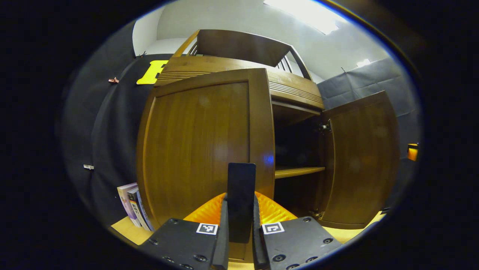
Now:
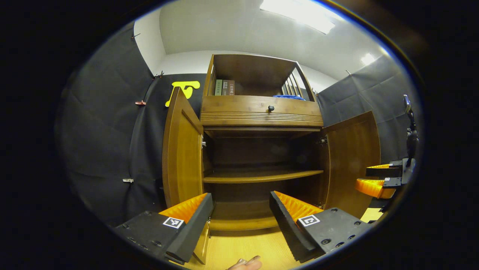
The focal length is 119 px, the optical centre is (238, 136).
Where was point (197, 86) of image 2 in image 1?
hidden
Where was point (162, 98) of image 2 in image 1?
[135, 76]
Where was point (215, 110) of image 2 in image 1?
[179, 70]
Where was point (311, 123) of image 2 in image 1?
[310, 102]
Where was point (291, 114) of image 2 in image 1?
[286, 86]
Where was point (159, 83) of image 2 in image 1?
[139, 62]
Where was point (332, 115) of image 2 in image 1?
hidden
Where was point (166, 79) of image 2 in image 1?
[146, 59]
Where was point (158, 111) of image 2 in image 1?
[128, 91]
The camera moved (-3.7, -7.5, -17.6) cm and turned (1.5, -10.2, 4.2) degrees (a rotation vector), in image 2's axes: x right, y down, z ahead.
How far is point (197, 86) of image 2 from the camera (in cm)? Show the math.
Match in image 1: hidden, so can't triangulate
Depth ~ 99.9 cm
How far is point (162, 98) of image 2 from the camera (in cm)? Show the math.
Match in image 1: (135, 76)
Lens distortion: too large to triangulate
Depth ~ 88.3 cm
